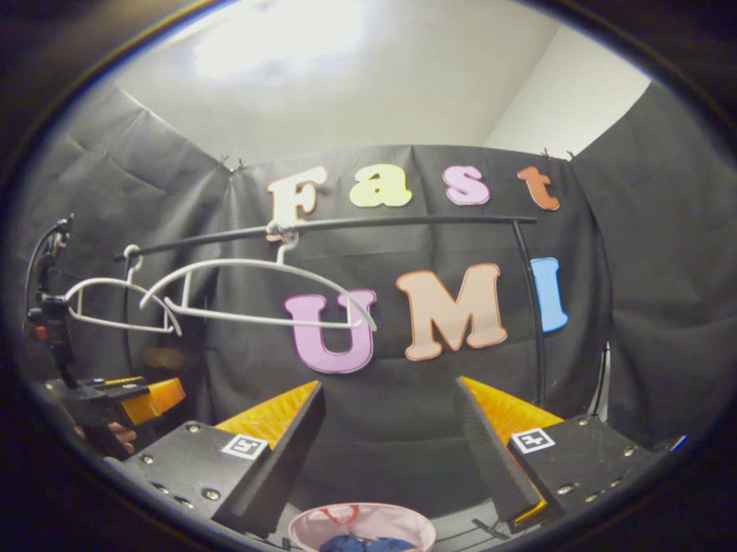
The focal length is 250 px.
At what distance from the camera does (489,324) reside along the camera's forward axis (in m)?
0.71

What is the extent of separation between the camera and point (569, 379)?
2.017 feet

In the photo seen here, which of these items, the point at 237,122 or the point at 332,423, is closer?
the point at 332,423

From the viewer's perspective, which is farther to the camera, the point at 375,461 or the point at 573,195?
the point at 573,195

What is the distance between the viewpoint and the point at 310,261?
0.81 metres

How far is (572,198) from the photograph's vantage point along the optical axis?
84.6cm

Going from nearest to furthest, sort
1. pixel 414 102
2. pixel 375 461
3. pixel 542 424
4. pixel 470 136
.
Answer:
pixel 542 424, pixel 375 461, pixel 414 102, pixel 470 136

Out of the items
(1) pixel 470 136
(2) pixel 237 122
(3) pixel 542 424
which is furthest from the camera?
(1) pixel 470 136

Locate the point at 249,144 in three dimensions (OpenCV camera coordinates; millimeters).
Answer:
(-1061, -1299, 1651)

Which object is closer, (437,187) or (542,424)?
(542,424)

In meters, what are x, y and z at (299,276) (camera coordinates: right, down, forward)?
(-0.234, 0.001, 0.801)

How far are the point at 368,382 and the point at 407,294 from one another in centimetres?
34.2

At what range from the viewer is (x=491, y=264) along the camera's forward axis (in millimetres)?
769

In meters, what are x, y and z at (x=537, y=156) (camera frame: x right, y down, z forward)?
(0.901, -0.761, 0.942)

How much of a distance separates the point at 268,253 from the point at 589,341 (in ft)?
4.36

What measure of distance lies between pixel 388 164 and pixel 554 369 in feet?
3.75

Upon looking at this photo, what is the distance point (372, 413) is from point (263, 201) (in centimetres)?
99.5

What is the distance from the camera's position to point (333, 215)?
2.860 ft

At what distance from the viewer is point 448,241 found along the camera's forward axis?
0.81 meters

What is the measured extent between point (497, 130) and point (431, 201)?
1.97 m

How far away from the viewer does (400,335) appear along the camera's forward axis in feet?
2.37

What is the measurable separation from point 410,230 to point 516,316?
502 millimetres

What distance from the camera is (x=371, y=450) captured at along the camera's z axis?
618 mm
